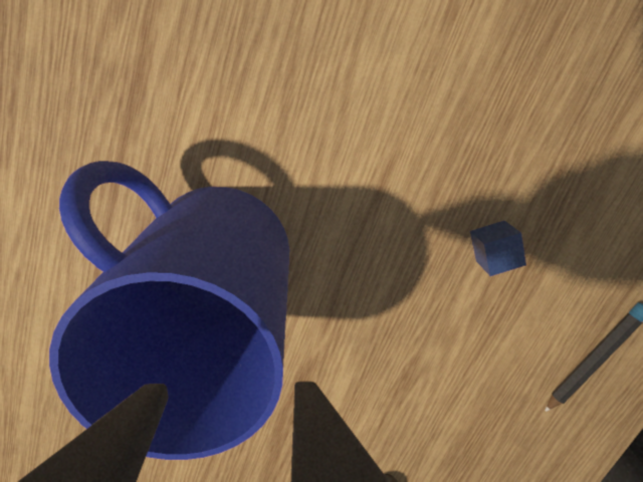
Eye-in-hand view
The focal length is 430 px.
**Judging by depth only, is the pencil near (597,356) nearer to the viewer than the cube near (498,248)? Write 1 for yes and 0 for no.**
0

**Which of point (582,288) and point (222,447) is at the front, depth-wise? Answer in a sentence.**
Of point (582,288) and point (222,447), the camera is closer to point (222,447).

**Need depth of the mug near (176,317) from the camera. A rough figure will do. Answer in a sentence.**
Seen from the camera, the mug near (176,317) lies at a depth of 250 mm.

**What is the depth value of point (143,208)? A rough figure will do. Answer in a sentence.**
From the viewpoint of this photo, point (143,208) is 250 mm away.

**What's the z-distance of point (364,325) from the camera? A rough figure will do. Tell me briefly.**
The range from the camera to point (364,325) is 287 mm.

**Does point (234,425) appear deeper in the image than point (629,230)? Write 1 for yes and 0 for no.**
0

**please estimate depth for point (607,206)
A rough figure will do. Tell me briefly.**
Along the camera's viewing axis, point (607,206) is 264 mm out.

